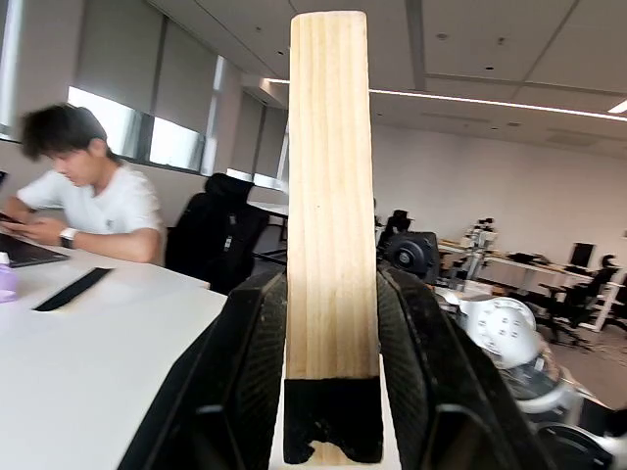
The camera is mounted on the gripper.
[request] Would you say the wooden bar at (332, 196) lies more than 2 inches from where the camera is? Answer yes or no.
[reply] yes
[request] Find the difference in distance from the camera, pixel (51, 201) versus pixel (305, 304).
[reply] roughly 36.1 inches
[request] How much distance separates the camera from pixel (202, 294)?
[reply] roughly 30.3 inches
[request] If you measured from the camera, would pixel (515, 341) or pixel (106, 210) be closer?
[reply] pixel (515, 341)
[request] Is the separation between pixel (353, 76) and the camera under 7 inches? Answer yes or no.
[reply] yes
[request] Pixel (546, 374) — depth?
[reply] roughly 11.0 inches
